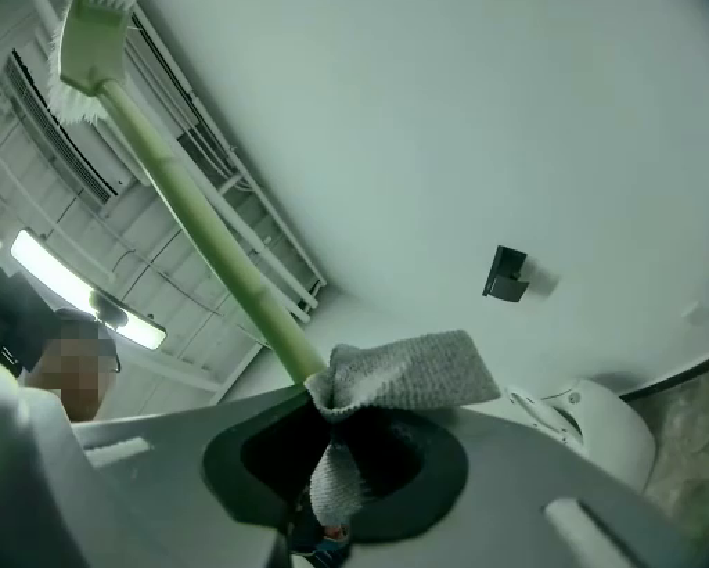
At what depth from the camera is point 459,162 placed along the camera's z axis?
49.0 centimetres

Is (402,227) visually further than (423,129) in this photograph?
Yes

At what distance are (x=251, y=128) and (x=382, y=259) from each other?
102.9 cm

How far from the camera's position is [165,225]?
1.182 m

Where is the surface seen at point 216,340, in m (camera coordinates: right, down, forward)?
(-1.374, 0.570, 1.816)

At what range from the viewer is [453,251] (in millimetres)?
784

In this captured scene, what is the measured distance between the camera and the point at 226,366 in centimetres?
197.1

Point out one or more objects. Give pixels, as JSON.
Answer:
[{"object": "handle", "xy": [204, 226]}, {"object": "grey cloth", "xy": [411, 374]}]

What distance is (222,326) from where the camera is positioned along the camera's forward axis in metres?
1.820

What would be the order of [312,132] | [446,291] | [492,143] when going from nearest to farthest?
1. [492,143]
2. [312,132]
3. [446,291]

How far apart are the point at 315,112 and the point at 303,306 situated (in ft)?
6.317

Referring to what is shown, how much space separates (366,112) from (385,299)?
4.350 feet

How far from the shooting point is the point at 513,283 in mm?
569

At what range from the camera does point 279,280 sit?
2.125 meters

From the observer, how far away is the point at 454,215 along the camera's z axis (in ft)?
2.122

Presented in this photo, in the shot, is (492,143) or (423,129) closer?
(492,143)

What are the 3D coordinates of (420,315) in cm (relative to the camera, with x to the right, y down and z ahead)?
(48.1, 22.8, 148.0)

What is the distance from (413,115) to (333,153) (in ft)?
1.262
